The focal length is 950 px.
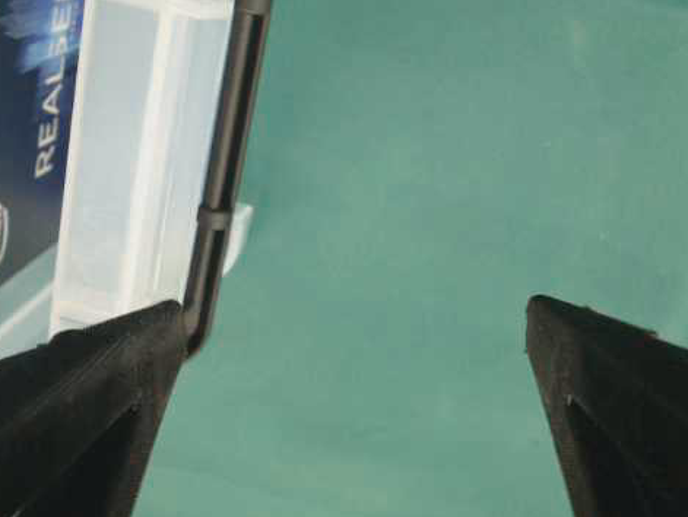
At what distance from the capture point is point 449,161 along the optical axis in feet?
1.159

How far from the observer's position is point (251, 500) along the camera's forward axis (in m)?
0.420

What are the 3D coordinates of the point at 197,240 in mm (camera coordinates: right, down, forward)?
(-41, -5, 267)

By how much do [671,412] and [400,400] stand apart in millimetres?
295

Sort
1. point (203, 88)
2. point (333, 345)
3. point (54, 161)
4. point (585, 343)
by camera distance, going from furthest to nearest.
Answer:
point (333, 345)
point (54, 161)
point (203, 88)
point (585, 343)

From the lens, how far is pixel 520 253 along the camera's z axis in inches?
14.21

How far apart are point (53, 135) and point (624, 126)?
194 mm

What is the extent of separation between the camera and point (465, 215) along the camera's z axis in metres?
0.359

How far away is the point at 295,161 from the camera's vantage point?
36.3 centimetres

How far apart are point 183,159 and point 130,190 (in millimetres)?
13

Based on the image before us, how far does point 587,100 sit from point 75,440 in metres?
0.263

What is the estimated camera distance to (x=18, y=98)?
260 millimetres

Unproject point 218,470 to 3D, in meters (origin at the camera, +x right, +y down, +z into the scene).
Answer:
(-0.055, 0.094, 0.418)

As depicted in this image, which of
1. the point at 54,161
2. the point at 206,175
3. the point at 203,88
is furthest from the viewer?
the point at 54,161

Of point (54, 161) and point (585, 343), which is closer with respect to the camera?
point (585, 343)

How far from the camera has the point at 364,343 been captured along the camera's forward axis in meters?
0.385

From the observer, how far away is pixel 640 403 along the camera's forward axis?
10.8 cm

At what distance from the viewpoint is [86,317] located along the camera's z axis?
211 mm

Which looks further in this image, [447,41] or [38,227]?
[447,41]

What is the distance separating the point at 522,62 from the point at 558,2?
23mm

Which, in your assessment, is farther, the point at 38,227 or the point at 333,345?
the point at 333,345

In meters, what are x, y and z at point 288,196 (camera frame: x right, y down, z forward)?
(-0.021, -0.024, 0.368)

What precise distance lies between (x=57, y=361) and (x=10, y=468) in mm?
21
